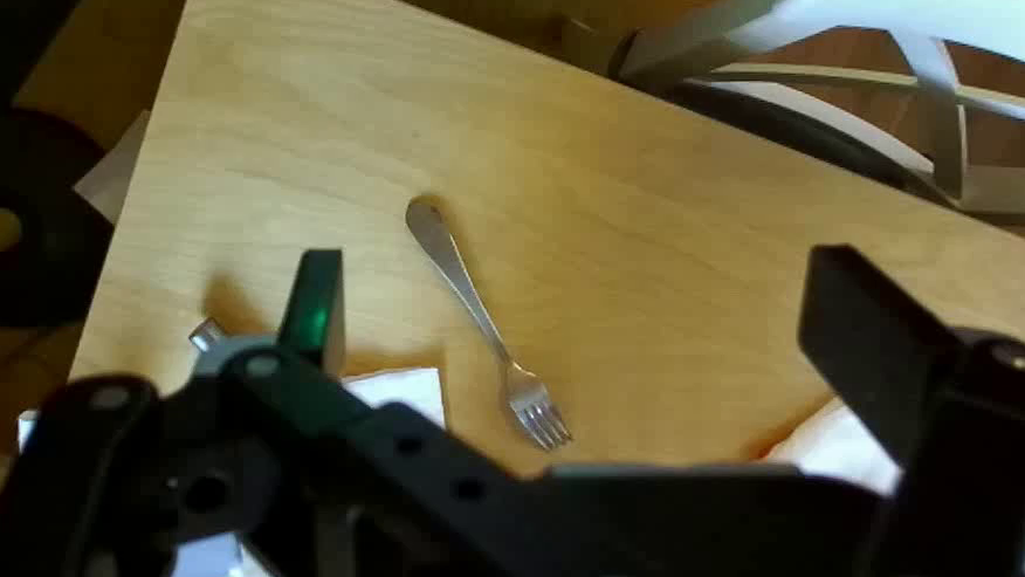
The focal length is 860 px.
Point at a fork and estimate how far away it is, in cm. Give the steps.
Location: (529, 397)
Edges: (416, 199), (555, 448)
Span in the image = sqrt((555 - 416)**2 + (448 - 199)**2) = 285 px
True span ~ 20.6 cm
Depth = focal length * true span / span in the image = 860 * 20.6 / 285 = 62.2 cm
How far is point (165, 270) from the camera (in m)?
0.588
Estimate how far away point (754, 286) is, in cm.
59.3
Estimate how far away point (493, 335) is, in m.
0.593
